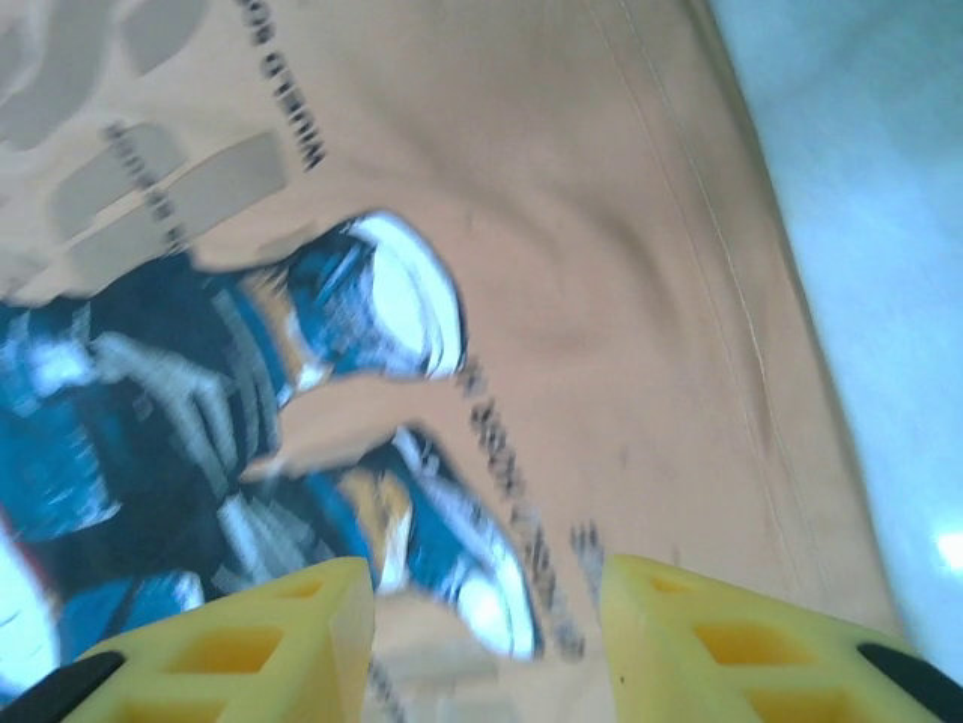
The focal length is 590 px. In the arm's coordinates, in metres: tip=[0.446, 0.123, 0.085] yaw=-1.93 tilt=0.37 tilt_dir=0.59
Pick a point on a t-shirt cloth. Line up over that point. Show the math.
T-shirt cloth: at (637, 402)
Where the gripper would land: (566, 425)
Offset right in the image ≈ 0.018 m
Offset up in the image ≈ 0.008 m
Image right, in the arm's axes = (cos(yaw), sin(yaw)) = (cos(-1.93), sin(-1.93)) = (-0.352, -0.936)
Image up, in the arm's axes = (-sin(yaw), cos(yaw)) = (0.936, -0.352)
Move = offset right * image right + offset up * image up = 0.018 * (-0.352, -0.936) + 0.008 * (0.936, -0.352) = (0.001, -0.020) m
Target = tip + move = (0.446, 0.123) + (0.001, -0.020) = (0.447, 0.103) m
Distance to move = sqrt(0.001^2 + (-0.020)^2) = 0.02002 m
Lined up to begin with (within 0.02 m)? 0.02002 >= 0.02, so no
